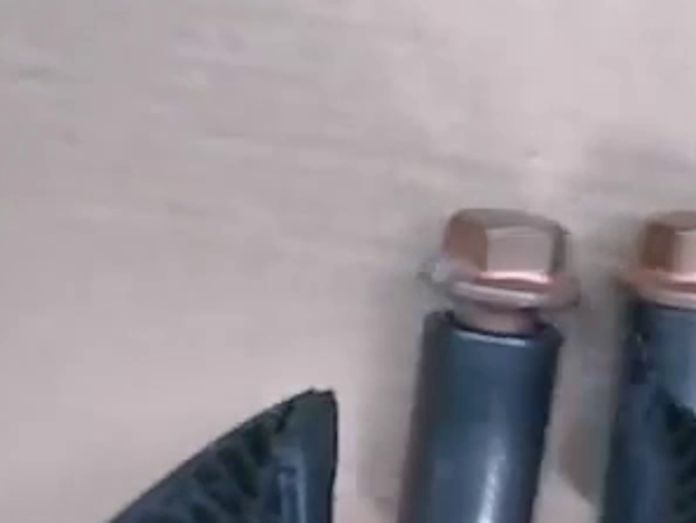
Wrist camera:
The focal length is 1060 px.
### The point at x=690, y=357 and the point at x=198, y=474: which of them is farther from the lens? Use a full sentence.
Out of the point at x=690, y=357 and the point at x=198, y=474, the one further from the camera is the point at x=690, y=357.

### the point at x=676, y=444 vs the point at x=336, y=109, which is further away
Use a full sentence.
Of the point at x=676, y=444 and the point at x=336, y=109, the camera is farther from the point at x=336, y=109.

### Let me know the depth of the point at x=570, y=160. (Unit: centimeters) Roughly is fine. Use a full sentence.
The camera is separated from the point at x=570, y=160 by 16 cm.

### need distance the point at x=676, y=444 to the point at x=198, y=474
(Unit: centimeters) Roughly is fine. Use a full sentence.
The segment joining the point at x=676, y=444 and the point at x=198, y=474 has a length of 5 cm.

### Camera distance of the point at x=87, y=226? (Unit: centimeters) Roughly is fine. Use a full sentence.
The distance from the camera to the point at x=87, y=226 is 18 cm.

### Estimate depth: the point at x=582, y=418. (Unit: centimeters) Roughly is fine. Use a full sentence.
Along the camera's viewing axis, the point at x=582, y=418 is 17 cm out.

